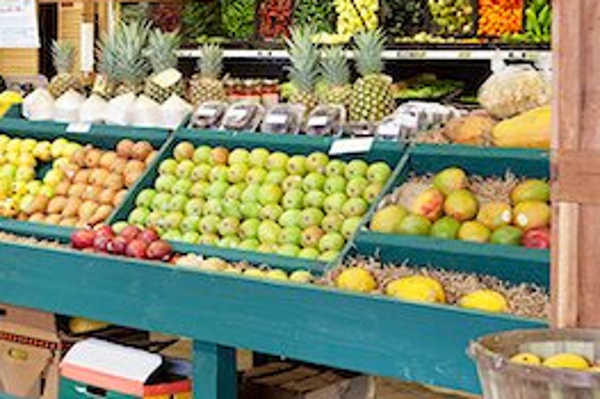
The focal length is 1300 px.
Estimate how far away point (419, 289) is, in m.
3.630
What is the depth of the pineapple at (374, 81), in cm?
464.1
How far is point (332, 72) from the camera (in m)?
4.887
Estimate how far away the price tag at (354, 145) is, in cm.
429.7
